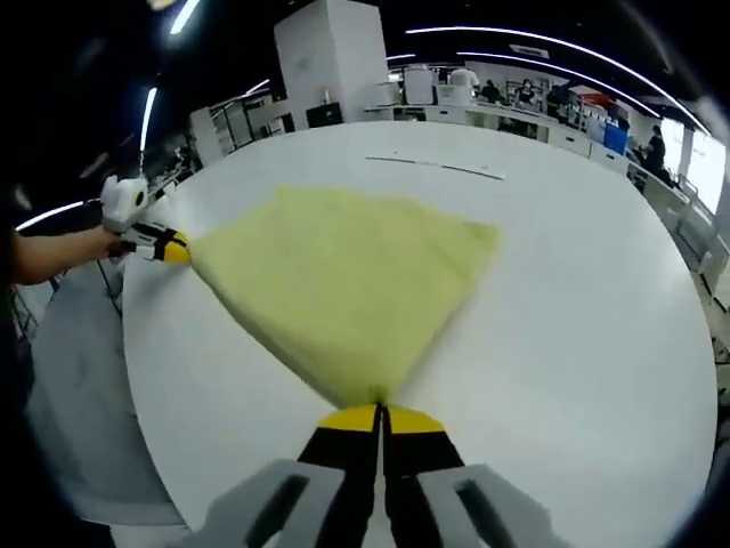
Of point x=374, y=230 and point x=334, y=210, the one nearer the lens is point x=374, y=230.
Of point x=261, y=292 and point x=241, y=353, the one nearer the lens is point x=241, y=353.
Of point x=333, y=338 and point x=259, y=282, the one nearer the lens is point x=333, y=338.
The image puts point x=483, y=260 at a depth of 8.0 inches.
